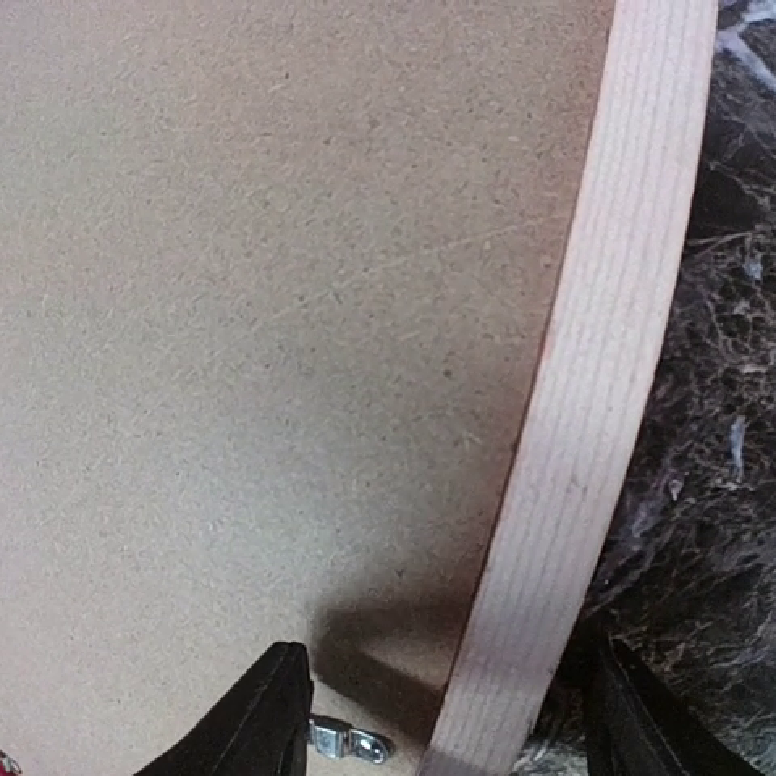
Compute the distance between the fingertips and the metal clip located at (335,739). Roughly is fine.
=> 4cm
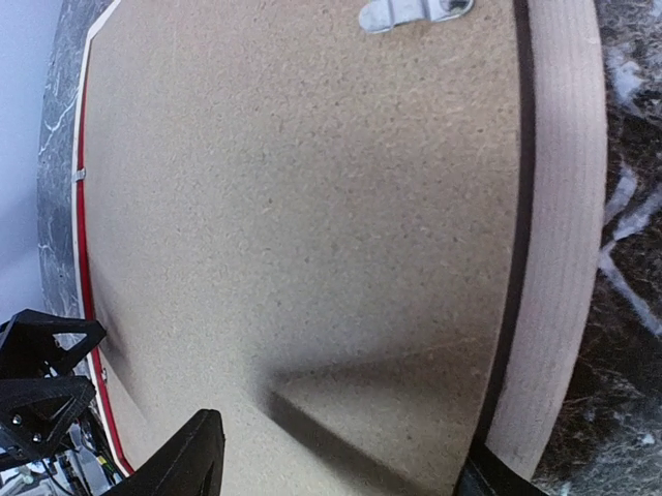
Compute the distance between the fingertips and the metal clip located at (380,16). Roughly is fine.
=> 12cm
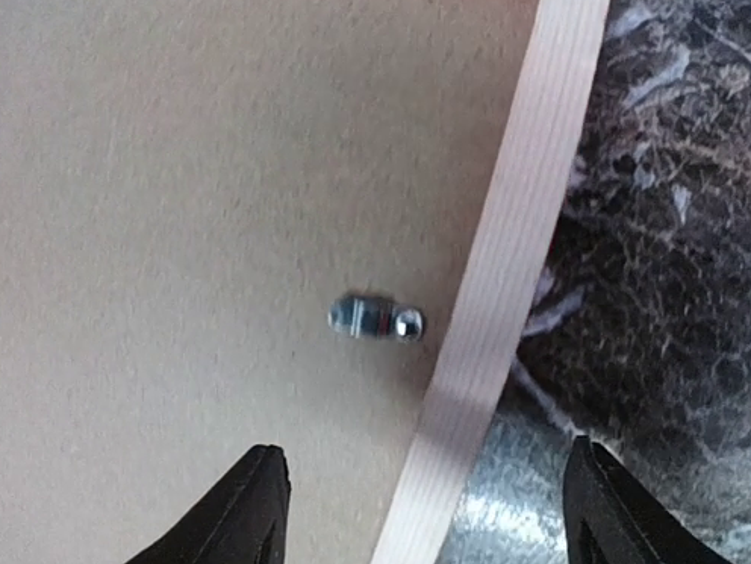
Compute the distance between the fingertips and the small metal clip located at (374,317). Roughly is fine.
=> 4cm
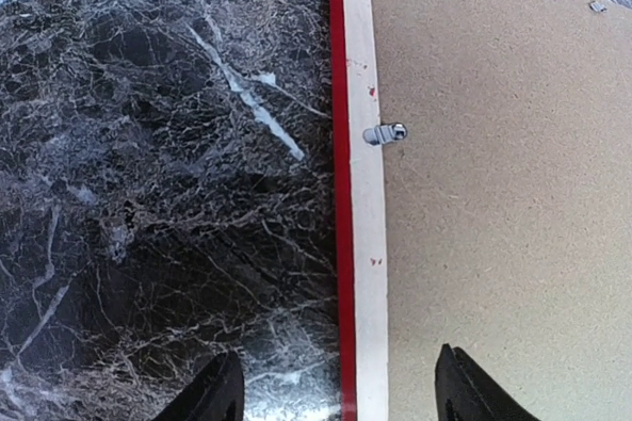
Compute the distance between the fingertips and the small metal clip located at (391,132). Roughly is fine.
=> 10cm
